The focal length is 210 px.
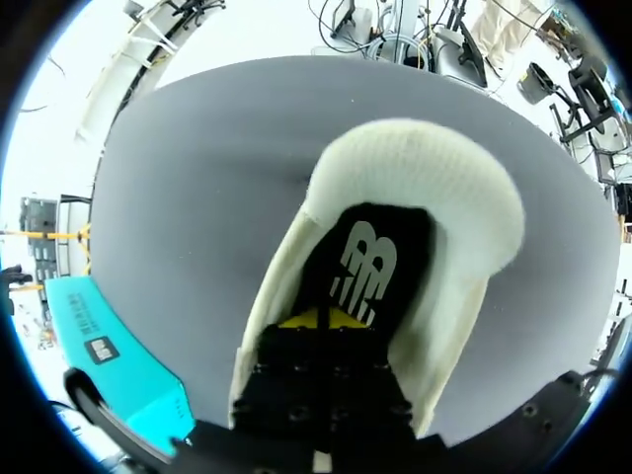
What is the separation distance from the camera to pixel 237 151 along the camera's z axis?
0.535 ft

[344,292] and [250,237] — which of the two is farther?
[250,237]

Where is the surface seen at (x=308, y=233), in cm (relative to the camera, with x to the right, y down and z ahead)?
(-0.4, 0.0, 7.4)

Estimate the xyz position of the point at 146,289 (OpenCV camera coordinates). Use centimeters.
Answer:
(-21.8, 7.2, 18.7)

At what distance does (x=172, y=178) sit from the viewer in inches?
7.06

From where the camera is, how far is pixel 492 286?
0.398 feet

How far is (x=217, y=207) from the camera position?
165 millimetres

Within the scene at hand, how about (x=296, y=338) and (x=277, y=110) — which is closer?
(x=296, y=338)

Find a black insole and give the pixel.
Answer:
(370, 261)

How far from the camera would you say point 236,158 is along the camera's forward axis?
16.3cm

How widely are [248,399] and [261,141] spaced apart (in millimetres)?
173

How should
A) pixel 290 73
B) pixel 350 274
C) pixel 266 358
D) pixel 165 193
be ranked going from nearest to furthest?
pixel 266 358, pixel 350 274, pixel 290 73, pixel 165 193

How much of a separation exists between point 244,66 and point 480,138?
0.251 m

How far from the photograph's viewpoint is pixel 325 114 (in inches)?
5.87

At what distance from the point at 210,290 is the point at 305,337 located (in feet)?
0.424

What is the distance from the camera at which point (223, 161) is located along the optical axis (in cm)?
16.6

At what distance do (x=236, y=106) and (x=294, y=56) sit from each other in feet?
0.264

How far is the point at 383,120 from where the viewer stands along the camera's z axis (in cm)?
14.1
